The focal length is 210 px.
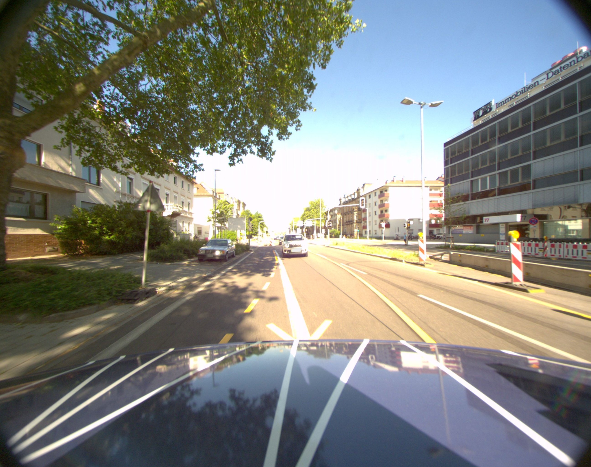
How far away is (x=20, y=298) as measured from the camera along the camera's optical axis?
379 cm

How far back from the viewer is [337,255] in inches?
618

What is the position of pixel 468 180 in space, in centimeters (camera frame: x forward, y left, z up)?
(3092, -2557, 829)

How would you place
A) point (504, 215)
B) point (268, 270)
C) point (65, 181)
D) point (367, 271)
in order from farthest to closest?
point (504, 215), point (65, 181), point (268, 270), point (367, 271)

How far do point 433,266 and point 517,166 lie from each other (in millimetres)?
26653

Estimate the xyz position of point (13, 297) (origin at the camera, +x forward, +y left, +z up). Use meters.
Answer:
(3.88, 5.30, -1.15)

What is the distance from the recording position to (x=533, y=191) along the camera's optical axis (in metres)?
23.1

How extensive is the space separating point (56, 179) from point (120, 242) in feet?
17.8

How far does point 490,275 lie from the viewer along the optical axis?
24.5 ft

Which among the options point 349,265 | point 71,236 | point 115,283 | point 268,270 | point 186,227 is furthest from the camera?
point 186,227

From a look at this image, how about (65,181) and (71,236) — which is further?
(65,181)

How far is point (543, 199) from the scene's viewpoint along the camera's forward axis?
879 inches

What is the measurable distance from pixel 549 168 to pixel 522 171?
165 inches

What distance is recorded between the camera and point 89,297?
14.1ft

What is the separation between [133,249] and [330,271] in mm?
15542

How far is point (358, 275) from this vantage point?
321 inches

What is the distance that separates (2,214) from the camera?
185 inches

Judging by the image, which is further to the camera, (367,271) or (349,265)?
(349,265)

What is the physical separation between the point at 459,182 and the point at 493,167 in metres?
4.87

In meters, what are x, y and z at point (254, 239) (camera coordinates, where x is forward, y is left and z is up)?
(56.84, 11.44, -1.10)

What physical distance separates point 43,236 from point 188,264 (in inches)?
383

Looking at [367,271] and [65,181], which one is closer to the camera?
[367,271]

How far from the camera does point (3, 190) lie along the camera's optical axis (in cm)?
463
